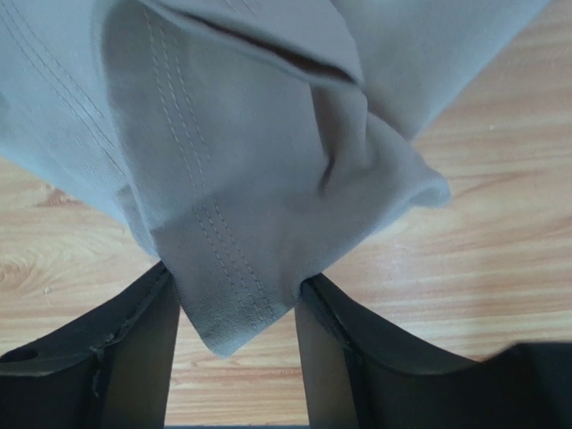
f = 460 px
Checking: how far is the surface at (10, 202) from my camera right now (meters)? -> The surface at (10, 202) is at a depth of 0.194 meters.
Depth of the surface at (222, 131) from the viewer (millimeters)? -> The distance from the camera to the surface at (222, 131) is 120 millimeters.
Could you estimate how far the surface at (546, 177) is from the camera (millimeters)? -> The camera is separated from the surface at (546, 177) by 182 millimeters.
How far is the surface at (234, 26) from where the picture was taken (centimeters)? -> In this image, the depth of the surface at (234, 26) is roughly 11.3 centimeters.
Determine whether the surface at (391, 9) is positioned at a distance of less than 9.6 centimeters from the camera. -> No.
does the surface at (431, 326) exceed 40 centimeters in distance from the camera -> No.
